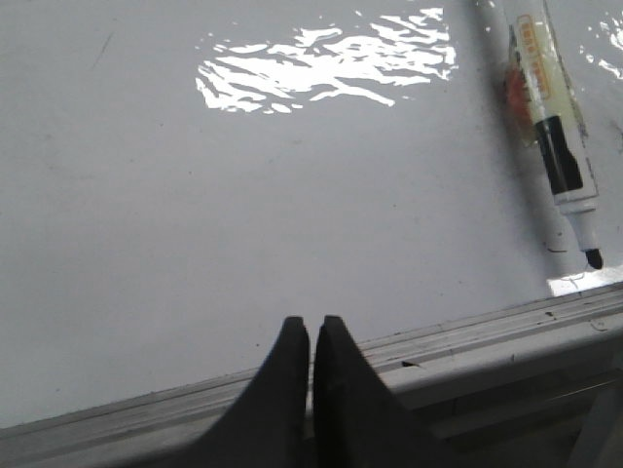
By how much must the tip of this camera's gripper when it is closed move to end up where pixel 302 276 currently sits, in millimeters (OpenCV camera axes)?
(-3, -10, 60)

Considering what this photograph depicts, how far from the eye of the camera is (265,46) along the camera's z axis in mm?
192

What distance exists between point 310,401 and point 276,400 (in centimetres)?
4.3

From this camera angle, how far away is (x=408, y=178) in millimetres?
191

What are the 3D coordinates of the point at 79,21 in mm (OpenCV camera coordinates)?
(-87, -71, 180)

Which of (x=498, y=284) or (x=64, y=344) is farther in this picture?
(x=498, y=284)

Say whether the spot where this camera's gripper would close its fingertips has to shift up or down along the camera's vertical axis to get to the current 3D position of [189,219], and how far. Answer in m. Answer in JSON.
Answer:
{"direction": "up", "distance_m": 0.031}

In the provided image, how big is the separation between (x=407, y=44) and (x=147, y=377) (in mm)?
163

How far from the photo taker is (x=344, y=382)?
0.275 ft

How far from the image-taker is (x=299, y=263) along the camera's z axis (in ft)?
0.583

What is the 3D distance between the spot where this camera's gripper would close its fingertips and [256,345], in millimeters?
58

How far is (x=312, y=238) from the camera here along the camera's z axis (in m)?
0.180

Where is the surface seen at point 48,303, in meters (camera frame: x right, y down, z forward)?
(-0.089, 0.030, 0.162)

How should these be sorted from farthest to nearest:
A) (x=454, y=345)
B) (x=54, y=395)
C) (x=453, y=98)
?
1. (x=453, y=98)
2. (x=454, y=345)
3. (x=54, y=395)

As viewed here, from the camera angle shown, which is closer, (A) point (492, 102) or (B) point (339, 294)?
(B) point (339, 294)

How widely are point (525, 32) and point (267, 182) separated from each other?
0.114 meters

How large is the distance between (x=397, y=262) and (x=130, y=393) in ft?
0.340

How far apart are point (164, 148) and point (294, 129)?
0.049 meters

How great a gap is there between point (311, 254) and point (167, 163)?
2.48 inches

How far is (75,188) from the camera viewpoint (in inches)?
6.73

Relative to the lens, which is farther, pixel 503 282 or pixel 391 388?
pixel 503 282

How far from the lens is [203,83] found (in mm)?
185

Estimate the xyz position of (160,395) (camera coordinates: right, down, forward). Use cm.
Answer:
(-5.0, 6.0, 16.0)

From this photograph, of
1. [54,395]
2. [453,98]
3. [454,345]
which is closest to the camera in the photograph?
[54,395]

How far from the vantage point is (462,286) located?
7.29 inches

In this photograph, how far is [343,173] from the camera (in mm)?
187

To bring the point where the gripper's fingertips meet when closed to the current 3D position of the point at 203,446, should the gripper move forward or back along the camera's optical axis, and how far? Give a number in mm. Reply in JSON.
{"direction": "back", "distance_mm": 51}
